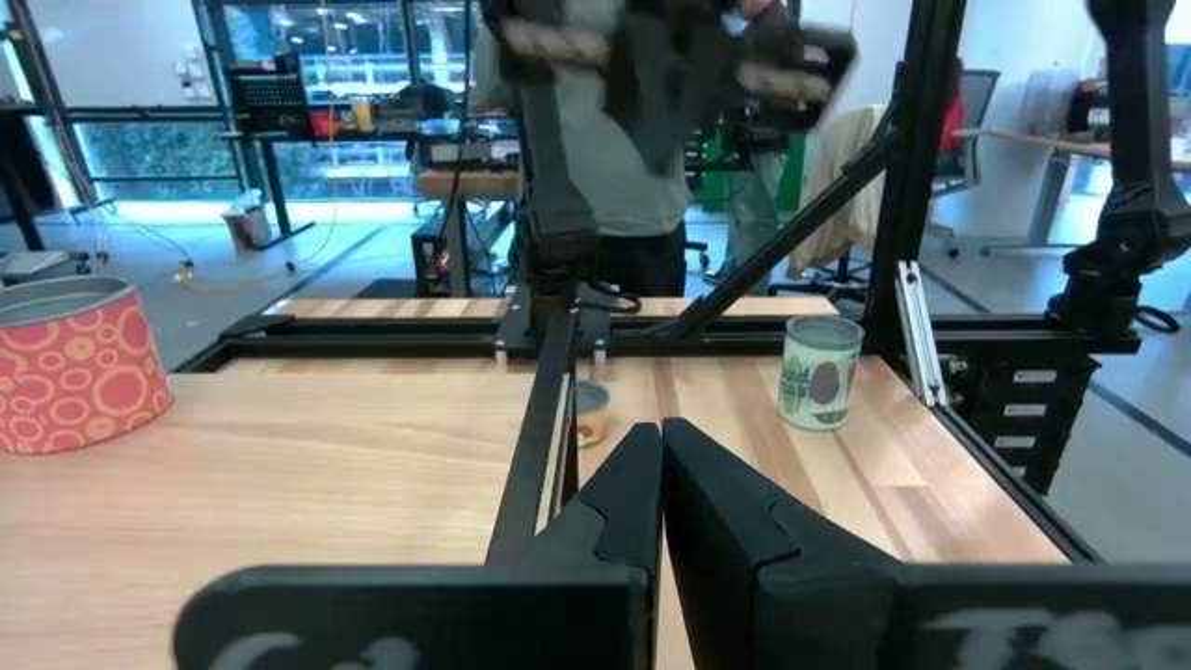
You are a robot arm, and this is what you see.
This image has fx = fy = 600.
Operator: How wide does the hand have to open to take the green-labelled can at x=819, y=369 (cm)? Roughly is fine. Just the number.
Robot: 6
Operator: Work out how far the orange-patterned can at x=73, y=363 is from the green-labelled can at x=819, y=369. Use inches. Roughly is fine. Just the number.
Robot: 19
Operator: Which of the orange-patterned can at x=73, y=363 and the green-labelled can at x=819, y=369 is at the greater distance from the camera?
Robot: green-labelled can
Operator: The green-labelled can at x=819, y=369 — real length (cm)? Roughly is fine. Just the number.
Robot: 10
